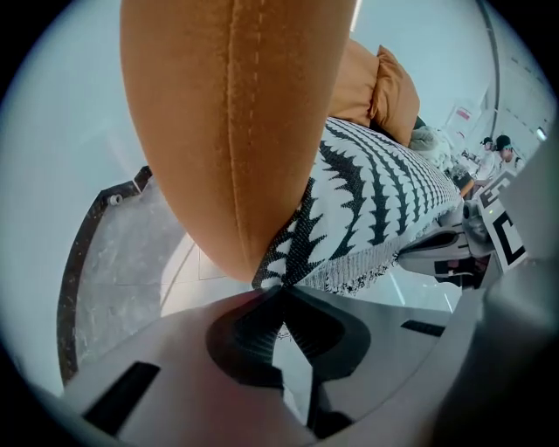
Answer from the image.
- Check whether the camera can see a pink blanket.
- No
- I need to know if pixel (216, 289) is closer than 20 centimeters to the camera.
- No
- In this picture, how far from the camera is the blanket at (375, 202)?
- 13.0 centimeters
